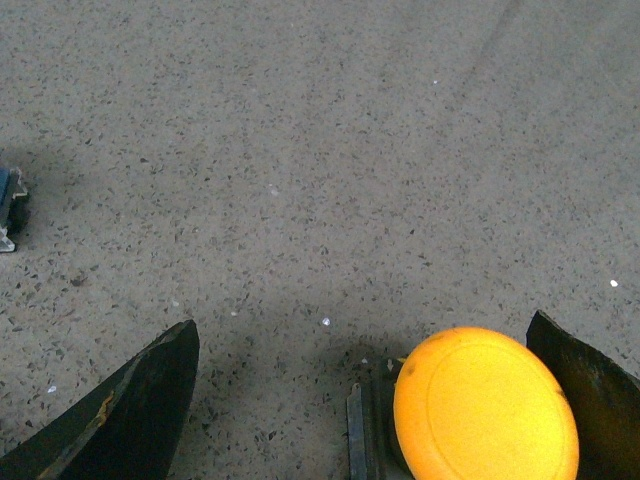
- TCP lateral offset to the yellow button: right: 2.2 cm
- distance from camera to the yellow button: 7.5 cm
